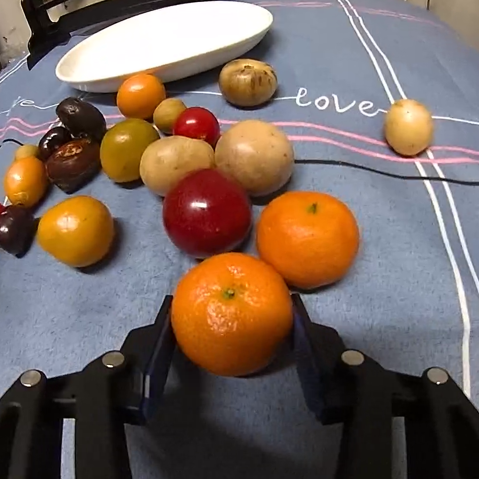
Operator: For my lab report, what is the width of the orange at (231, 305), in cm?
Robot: 4.2 cm.
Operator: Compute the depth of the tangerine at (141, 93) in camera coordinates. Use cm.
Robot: 19.6 cm.
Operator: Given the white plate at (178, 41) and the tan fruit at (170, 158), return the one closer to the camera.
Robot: The tan fruit.
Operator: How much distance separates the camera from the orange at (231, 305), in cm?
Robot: 9.2 cm.
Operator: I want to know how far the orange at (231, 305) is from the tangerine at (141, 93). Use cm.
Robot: 17.6 cm.
